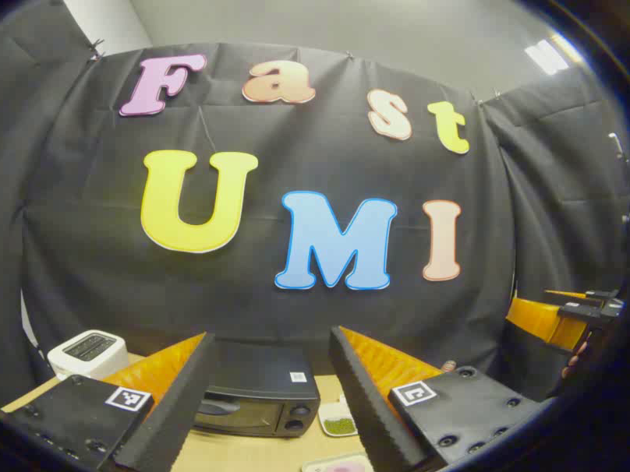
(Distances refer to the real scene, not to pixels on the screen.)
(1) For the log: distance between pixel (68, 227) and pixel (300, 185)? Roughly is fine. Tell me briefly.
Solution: My estimate is 78 centimetres.
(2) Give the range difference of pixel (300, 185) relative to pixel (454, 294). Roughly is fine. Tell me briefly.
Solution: -13 centimetres.
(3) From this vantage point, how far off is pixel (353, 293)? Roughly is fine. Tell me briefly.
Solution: 73 centimetres.
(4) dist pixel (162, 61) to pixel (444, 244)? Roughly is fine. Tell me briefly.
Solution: About 130 centimetres apart.
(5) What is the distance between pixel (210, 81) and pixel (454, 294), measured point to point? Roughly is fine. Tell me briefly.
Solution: They're about 124 centimetres apart.
